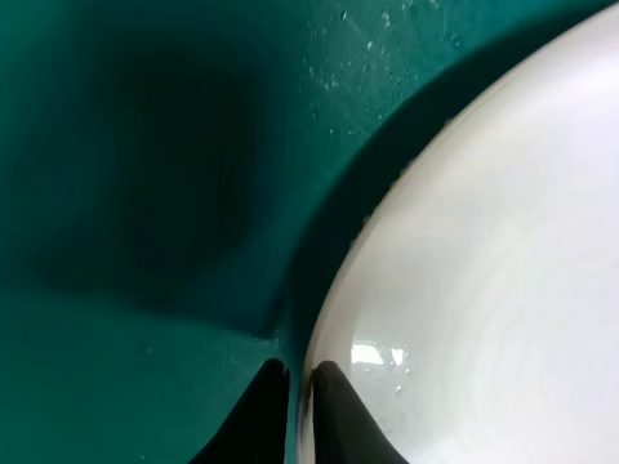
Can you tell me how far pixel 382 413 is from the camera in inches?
4.35

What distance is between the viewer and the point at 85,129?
88 millimetres

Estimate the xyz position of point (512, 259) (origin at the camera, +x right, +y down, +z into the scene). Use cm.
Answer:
(5.0, 0.7, 10.4)

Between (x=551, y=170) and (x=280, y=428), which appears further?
(x=551, y=170)

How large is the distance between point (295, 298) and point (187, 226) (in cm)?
3.2

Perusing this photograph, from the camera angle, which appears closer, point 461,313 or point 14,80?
point 14,80

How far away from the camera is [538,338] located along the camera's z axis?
0.365 ft

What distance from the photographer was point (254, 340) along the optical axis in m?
0.11

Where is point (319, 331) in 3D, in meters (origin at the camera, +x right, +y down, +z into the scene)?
(0.002, 0.025, 0.106)

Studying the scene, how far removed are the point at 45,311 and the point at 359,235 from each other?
78 millimetres

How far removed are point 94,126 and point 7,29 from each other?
2.4 centimetres

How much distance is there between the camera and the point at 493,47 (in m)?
0.09

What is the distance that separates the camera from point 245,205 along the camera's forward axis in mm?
97

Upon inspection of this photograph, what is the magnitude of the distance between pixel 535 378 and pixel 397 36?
0.315 feet

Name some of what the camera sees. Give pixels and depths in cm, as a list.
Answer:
- tray (81, 193): 9.2 cm

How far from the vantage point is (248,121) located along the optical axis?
0.09 metres

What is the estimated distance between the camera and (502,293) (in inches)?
4.16
